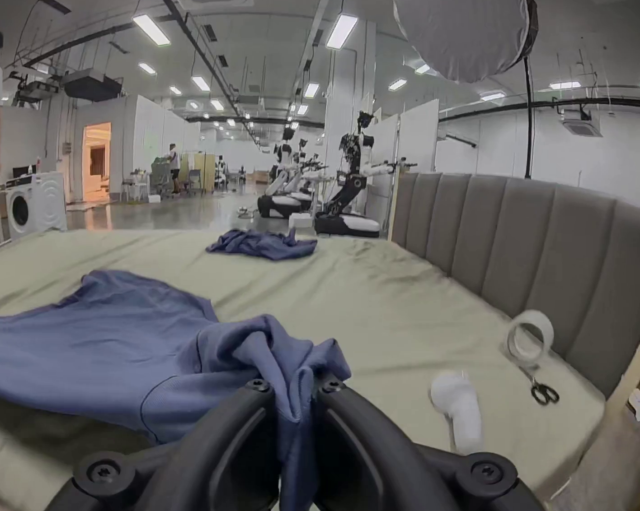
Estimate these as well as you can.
Taking depth into account, what's the distance between the surface at x=251, y=177 and the surface at x=145, y=144?
345 cm

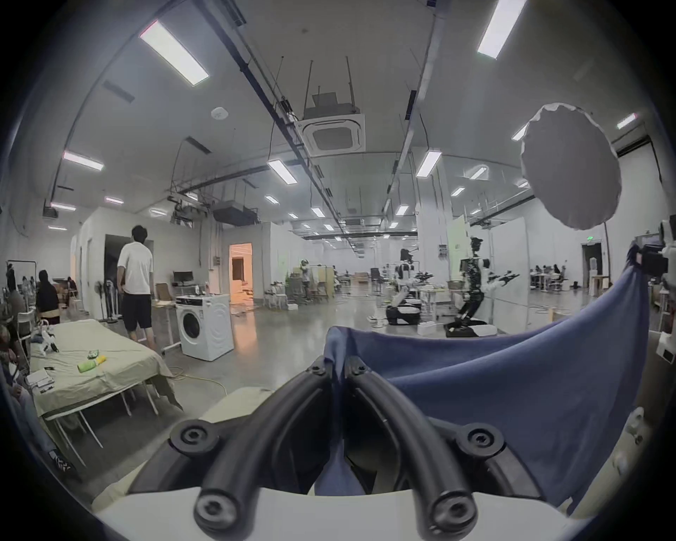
Taking depth into account, what's the distance between the surface at x=473, y=133 and the surface at x=180, y=158?
982 cm

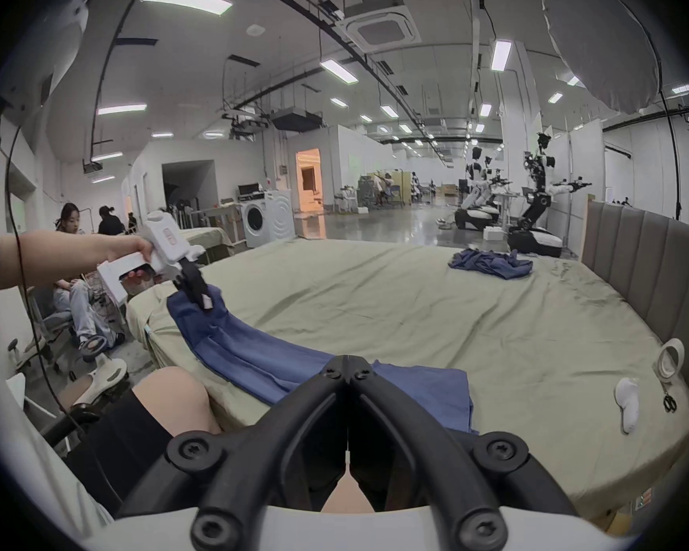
Taking depth into account, what's the distance between the surface at x=435, y=95 and the surface at x=364, y=212?
556 cm

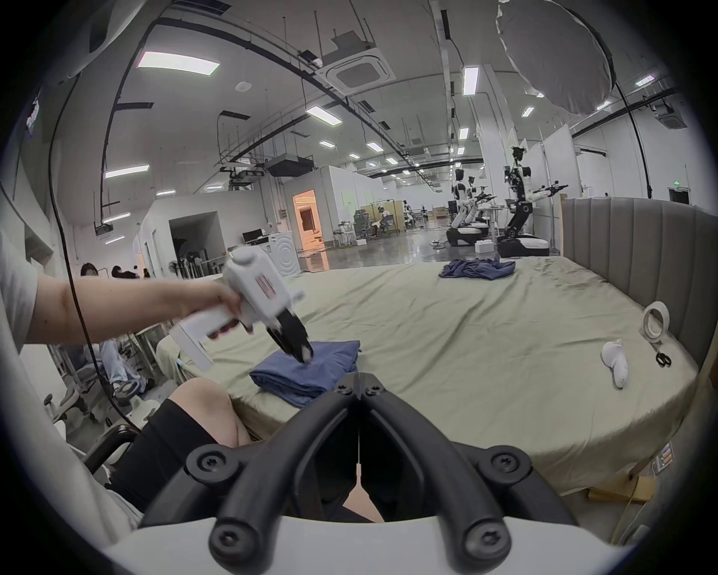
Taking depth into account, what's the distance between the surface at x=172, y=249 and the surface at x=237, y=188?
360 cm

